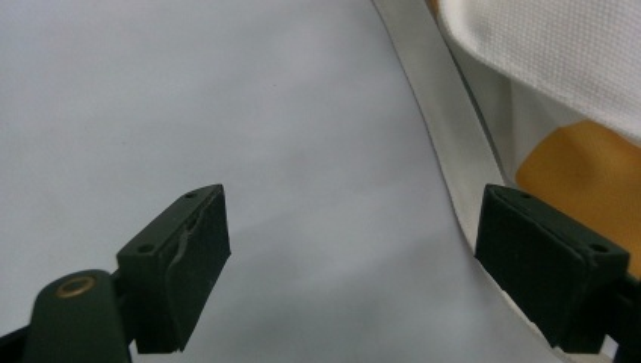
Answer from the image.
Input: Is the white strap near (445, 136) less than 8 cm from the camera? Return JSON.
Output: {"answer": false}
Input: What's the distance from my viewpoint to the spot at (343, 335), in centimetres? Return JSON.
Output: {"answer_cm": 14.0}
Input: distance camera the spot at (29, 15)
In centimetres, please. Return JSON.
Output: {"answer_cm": 14.8}
